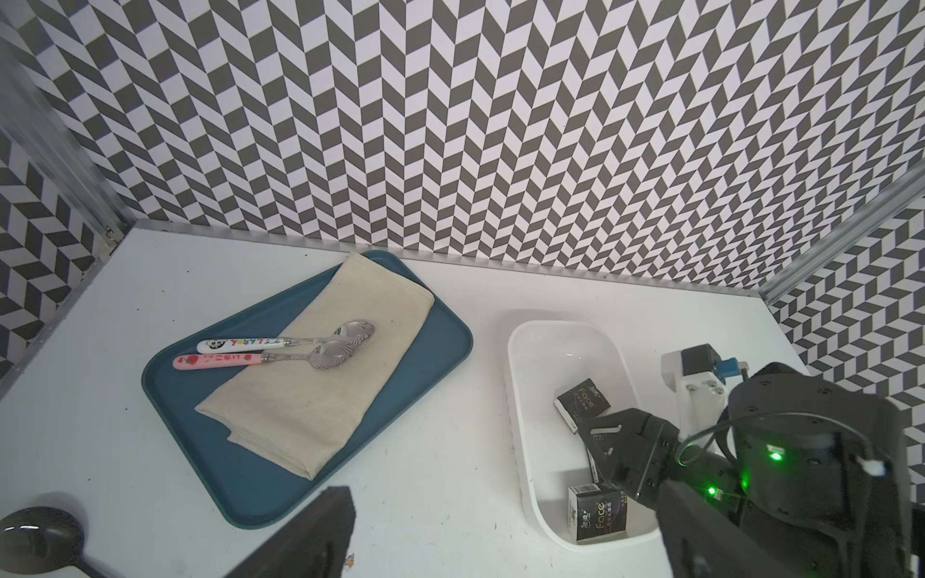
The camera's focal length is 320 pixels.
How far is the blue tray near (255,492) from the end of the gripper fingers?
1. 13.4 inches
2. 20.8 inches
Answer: 1
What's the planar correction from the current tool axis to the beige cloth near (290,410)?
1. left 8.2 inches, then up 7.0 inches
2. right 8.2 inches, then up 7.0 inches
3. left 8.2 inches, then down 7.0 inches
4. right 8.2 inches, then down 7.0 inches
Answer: 3
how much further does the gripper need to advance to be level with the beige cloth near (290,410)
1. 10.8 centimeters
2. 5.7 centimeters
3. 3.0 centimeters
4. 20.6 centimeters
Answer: 4
